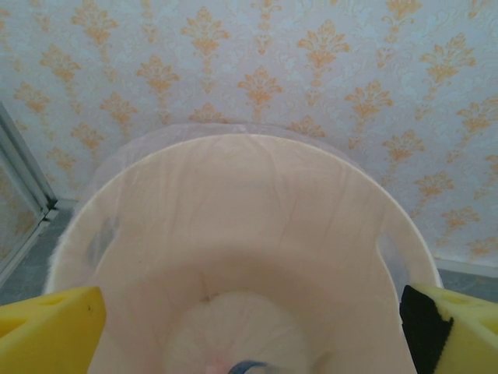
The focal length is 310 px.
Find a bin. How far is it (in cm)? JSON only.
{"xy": [233, 195], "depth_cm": 35.4}
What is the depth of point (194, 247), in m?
0.383
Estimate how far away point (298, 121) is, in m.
0.434
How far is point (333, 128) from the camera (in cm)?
43.4
